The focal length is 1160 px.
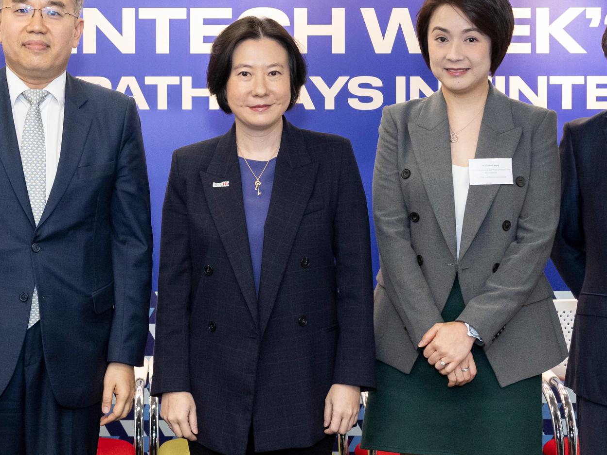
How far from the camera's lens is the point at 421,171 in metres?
2.94

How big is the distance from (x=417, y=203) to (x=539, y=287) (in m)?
0.35

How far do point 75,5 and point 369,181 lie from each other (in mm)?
2589

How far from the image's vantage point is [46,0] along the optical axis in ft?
8.99

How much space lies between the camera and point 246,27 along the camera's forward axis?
2831 mm

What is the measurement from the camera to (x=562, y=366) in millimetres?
4980

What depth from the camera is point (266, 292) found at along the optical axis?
278 cm

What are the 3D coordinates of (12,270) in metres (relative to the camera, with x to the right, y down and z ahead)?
(-0.69, 0.10, 2.69)

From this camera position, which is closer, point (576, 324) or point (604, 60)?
point (576, 324)

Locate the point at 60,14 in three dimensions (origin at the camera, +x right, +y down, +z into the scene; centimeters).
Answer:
(-58, -52, 277)

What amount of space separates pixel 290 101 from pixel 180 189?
34cm

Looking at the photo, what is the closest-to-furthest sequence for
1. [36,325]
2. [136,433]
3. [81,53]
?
1. [36,325]
2. [136,433]
3. [81,53]

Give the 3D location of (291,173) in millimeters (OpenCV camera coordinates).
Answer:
(-34, -131, 2849)

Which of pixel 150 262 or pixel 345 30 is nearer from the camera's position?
pixel 150 262

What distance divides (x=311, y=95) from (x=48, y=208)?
267cm

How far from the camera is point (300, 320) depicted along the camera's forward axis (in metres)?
2.80

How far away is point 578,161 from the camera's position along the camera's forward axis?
3208 millimetres

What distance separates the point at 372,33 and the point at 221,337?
9.16 ft

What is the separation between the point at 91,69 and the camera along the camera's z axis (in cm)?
507

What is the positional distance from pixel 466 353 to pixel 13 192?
1.14 m

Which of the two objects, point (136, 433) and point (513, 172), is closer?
point (513, 172)

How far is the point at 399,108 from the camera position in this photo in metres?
3.07

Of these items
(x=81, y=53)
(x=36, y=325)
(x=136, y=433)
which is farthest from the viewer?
(x=81, y=53)
